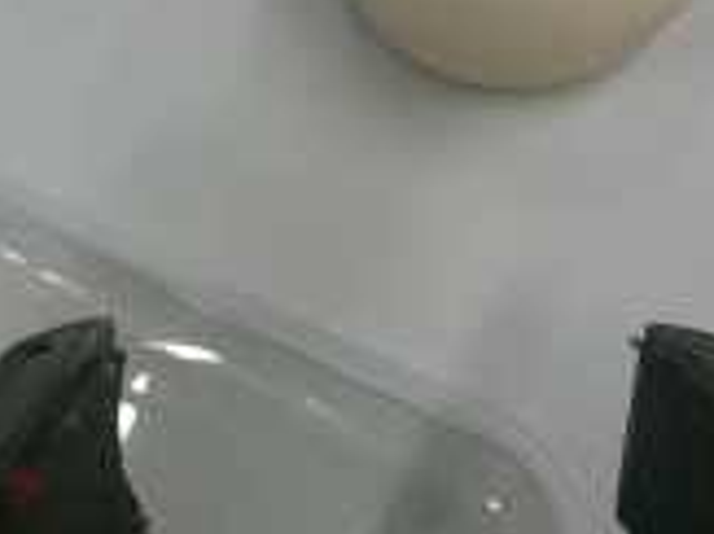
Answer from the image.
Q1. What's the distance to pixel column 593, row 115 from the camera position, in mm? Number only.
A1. 177

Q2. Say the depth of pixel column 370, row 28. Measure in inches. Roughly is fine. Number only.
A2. 7

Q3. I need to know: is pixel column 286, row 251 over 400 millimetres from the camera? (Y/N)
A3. N.

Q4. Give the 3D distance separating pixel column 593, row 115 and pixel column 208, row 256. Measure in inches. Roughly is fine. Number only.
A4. 3

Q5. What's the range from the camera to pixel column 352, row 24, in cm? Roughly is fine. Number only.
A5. 19

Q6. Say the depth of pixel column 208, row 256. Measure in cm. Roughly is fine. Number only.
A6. 17

